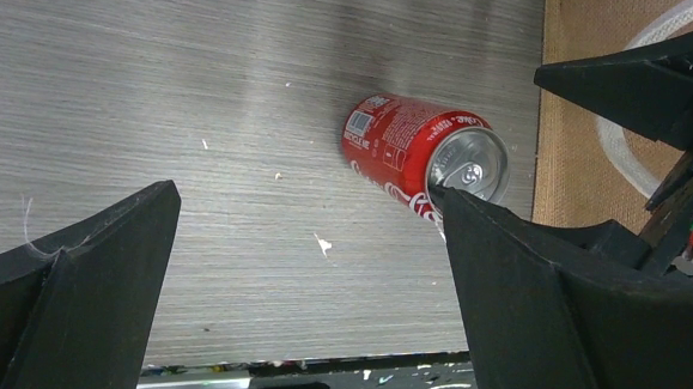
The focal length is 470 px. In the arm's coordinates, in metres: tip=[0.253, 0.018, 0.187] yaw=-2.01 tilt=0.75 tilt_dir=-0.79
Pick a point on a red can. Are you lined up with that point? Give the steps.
Red can: pixel (413, 146)
Going straight down, the gripper lands at: (228, 116)
Error right in the image ≈ 0.087 m
Error up in the image ≈ -0.006 m
Image right, in the arm's axes = (cos(yaw), sin(yaw)) = (cos(-2.01), sin(-2.01)) = (-0.425, -0.905)
Image up, in the arm's axes = (-sin(yaw), cos(yaw)) = (0.905, -0.425)
Move = error right × image right + error up × image up = 0.087 × (-0.425, -0.905) + (-0.006) × (0.905, -0.425) = (-0.042, -0.076) m
Goal = tip + move = (0.253, 0.018) + (-0.042, -0.076) = (0.211, -0.058) m
Length of the move = √((-0.042)² + (-0.076)²) = 0.087 m
Lined up (within 0.02 m)? 0.087 ≥ 0.02, so no
